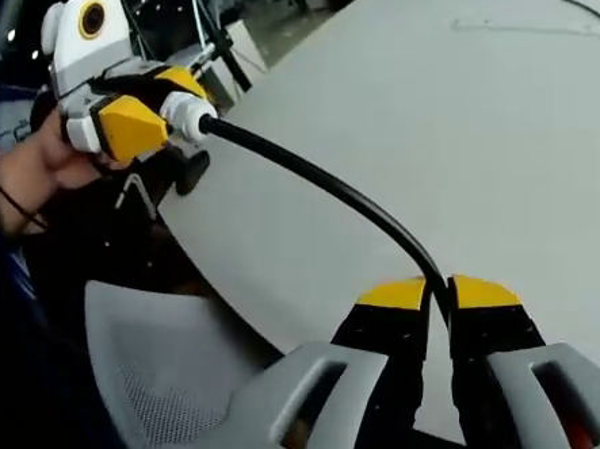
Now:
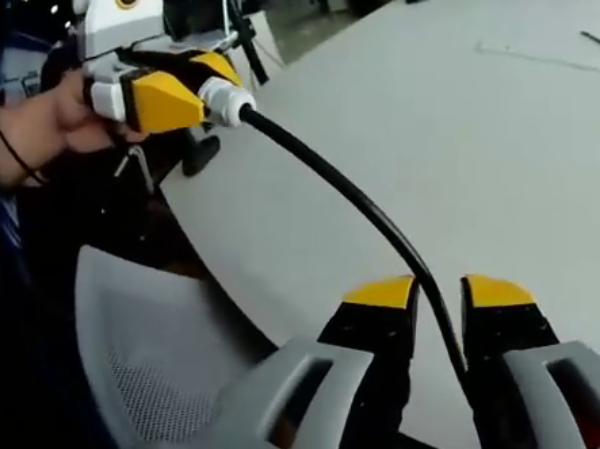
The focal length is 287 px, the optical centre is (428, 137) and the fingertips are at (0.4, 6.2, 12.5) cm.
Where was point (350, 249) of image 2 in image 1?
[348, 247]
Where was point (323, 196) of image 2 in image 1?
[313, 197]
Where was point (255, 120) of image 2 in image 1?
[221, 129]
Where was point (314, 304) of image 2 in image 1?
[321, 308]
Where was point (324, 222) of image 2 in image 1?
[318, 223]
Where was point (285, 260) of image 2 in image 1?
[284, 266]
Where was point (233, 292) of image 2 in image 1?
[238, 306]
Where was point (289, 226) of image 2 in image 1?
[284, 231]
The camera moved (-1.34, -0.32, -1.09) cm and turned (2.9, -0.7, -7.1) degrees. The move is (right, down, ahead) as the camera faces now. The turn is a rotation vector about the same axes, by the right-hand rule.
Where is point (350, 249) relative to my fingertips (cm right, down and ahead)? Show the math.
Same point in image 1: (348, 247)
Lens distortion: too large to triangulate
Estimated depth ≈ 26.5 cm
Right of the camera ≈ -7.9 cm
Down from the camera ≈ 11.2 cm
Offset = (right, down, depth) − fingertips = (-7.9, 11.2, 26.5) − (0.4, 6.2, 12.5) = (-8.3, 5.0, 14.0) cm
Between the fingers? no
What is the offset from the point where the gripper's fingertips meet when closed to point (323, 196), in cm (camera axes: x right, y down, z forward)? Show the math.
Same point in image 1: (313, 197)
Lens distortion: too large to triangulate
Estimated depth ≈ 32.3 cm
Right of the camera ≈ -12.7 cm
Down from the camera ≈ 7.1 cm
Offset = (right, down, depth) − fingertips = (-12.7, 7.1, 32.3) − (0.4, 6.2, 12.5) = (-13.1, 0.9, 19.8) cm
Between the fingers? no
